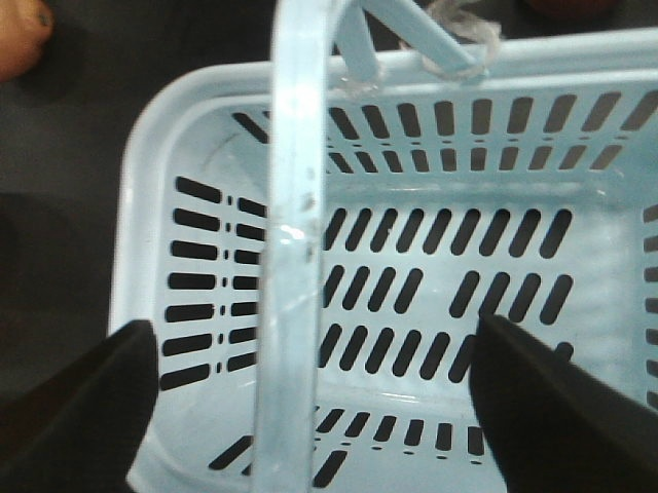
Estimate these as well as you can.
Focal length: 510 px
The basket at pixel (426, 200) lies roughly 24.6 cm from the fingertips.
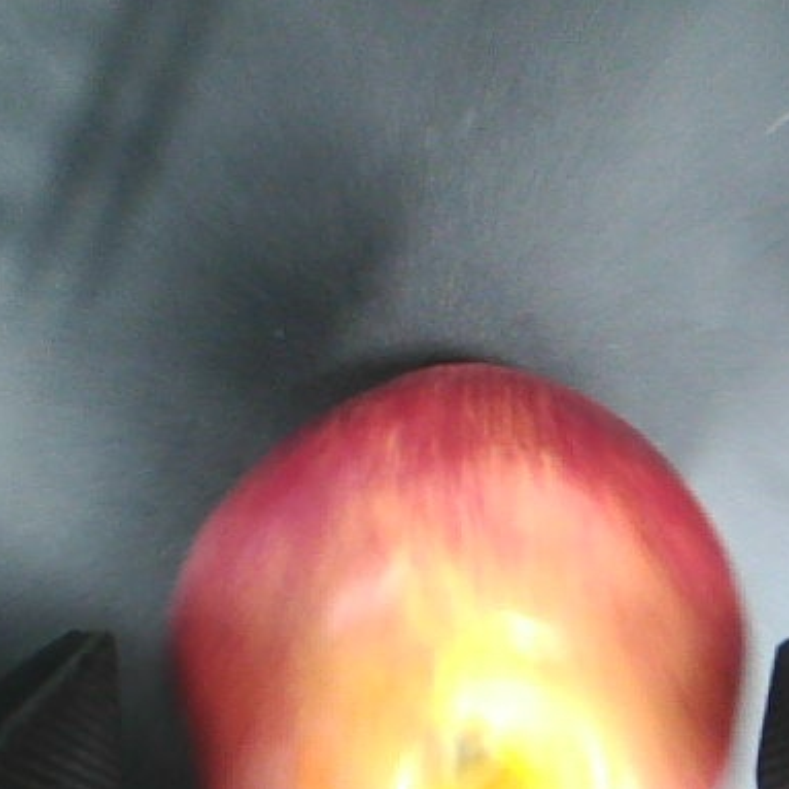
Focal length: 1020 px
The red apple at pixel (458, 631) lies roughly 1.0 cm from the fingertips.
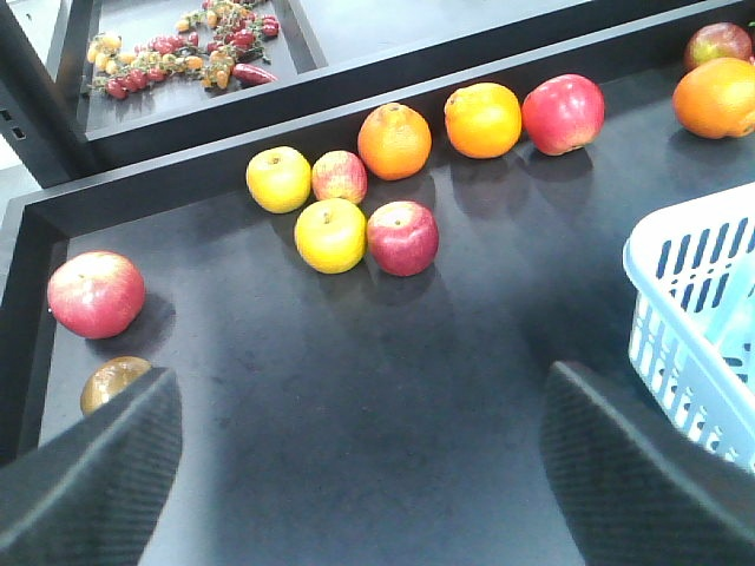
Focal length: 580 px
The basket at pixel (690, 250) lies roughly 42.4 cm from the fingertips.
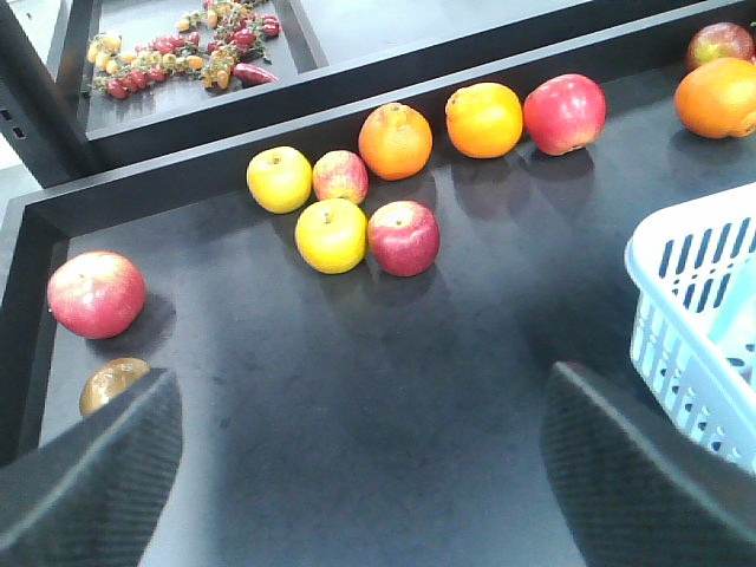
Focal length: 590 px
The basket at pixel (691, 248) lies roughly 42.5 cm from the fingertips.
